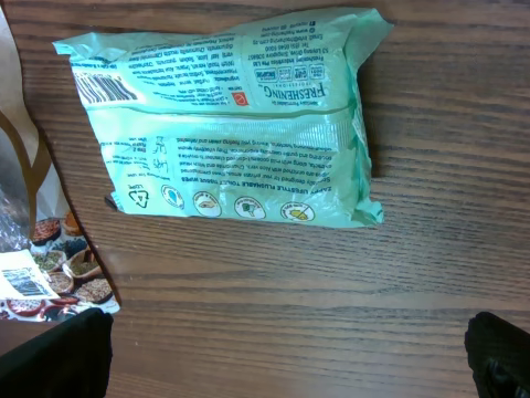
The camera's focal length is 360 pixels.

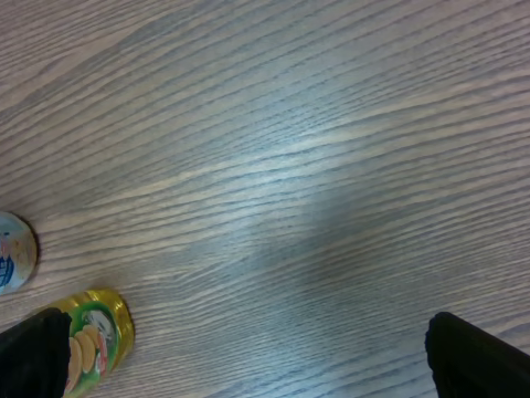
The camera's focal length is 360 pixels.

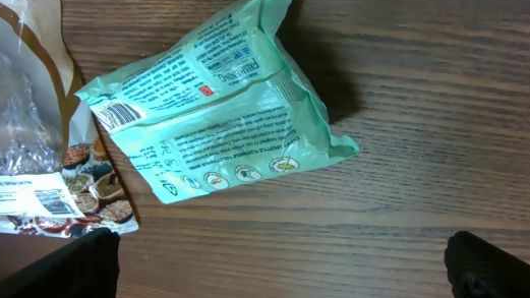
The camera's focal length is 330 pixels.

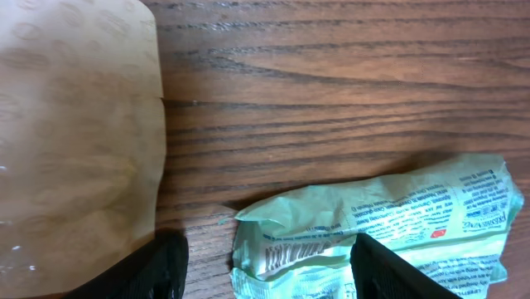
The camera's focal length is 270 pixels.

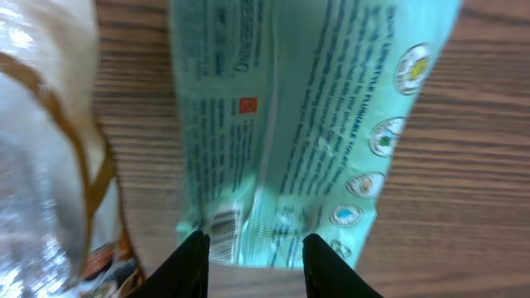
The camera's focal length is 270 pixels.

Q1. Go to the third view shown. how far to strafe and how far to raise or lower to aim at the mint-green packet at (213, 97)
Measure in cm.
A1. 3.2 cm to the left; 2.5 cm up

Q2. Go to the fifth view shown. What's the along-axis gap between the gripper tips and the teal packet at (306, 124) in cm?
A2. 2.4 cm

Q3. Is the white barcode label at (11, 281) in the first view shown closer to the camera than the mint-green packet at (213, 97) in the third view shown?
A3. No

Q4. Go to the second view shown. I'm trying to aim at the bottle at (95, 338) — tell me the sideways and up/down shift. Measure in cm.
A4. 10.8 cm to the left; 11.3 cm down

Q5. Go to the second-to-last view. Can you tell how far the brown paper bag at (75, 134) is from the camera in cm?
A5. 7.7 cm

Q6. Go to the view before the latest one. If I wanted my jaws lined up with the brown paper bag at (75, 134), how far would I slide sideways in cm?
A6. 5.4 cm to the left

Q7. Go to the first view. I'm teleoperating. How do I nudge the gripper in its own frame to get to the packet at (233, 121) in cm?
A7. 2.2 cm to the left; 4.3 cm up; 5.2 cm forward

